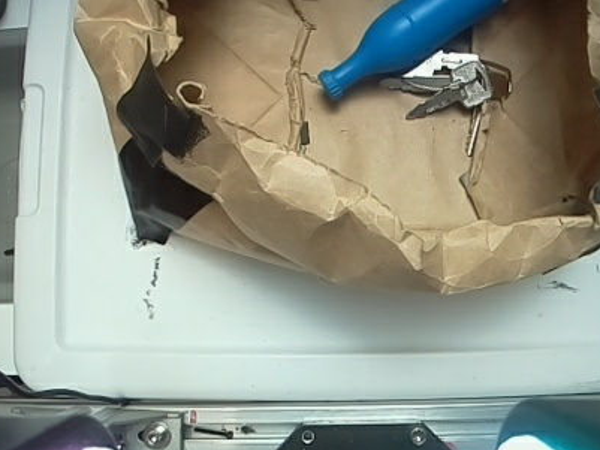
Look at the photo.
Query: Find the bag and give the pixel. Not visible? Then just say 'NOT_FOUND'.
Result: <288, 190>
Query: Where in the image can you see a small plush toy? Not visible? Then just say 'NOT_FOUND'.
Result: NOT_FOUND
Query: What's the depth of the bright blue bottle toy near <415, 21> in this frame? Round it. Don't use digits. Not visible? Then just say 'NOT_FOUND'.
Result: twenty-seven centimetres
